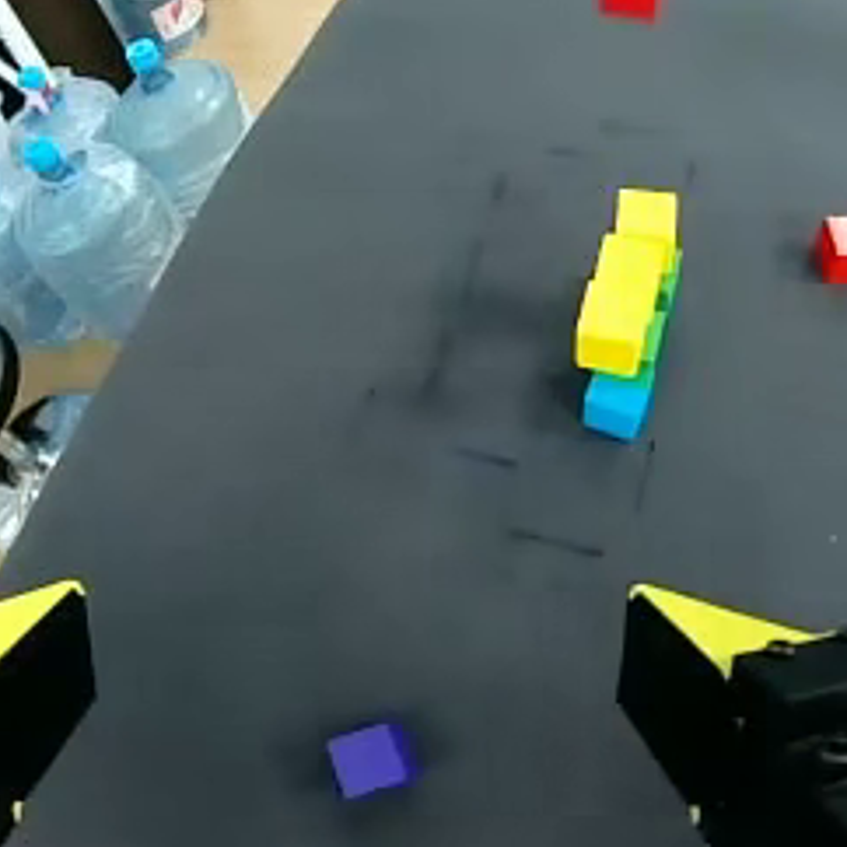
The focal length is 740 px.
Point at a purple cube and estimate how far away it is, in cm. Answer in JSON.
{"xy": [369, 757], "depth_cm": 29.1}
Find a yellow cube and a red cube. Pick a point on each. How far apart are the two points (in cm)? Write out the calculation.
Yellow cube: at (617, 309), depth ≈ 31.9 cm
Red cube: at (845, 243), depth ≈ 36.7 cm
Gap in the image plane ≈ 17.9 cm
Depth gap = 36.7 − 31.9 = 4.8 cm
Total distance = √(gap in the image plane² + depth gap²) = √(17.9² + 4.8²) = 18.5 cm
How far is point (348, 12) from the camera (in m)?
0.659
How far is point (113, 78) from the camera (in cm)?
190.1
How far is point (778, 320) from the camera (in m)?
0.386
